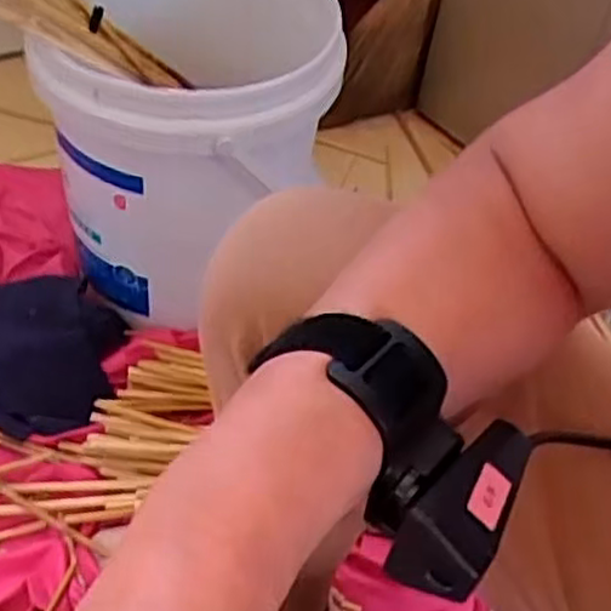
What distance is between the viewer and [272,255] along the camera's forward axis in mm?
388

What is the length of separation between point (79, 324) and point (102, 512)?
0.690 feet

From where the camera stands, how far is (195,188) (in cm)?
75.0

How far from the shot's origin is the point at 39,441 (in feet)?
2.583

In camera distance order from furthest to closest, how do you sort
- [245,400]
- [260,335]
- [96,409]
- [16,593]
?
[96,409] → [16,593] → [260,335] → [245,400]

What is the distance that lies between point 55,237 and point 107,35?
0.894 ft

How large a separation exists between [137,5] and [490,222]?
27.00 inches

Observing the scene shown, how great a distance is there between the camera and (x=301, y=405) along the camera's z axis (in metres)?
0.267

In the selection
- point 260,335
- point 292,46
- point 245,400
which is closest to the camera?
point 245,400

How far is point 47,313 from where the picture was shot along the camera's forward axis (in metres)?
0.865

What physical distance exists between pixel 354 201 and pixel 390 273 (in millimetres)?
98

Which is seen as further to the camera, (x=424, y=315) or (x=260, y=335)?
(x=260, y=335)

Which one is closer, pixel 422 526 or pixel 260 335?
pixel 422 526

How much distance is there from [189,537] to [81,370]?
2.094 ft

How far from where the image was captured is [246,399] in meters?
0.275

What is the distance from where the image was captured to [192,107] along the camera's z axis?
0.685 metres

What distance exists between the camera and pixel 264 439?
0.847 ft

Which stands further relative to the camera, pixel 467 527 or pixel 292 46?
pixel 292 46

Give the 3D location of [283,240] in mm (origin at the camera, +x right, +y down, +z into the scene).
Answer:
(-11, -29, 392)

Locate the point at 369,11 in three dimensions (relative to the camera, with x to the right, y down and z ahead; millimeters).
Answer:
(76, -360, 1085)

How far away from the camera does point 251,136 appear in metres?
0.726

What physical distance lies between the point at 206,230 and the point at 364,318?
519 mm

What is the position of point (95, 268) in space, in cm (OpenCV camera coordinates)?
(-22.3, -3.9, 88.2)
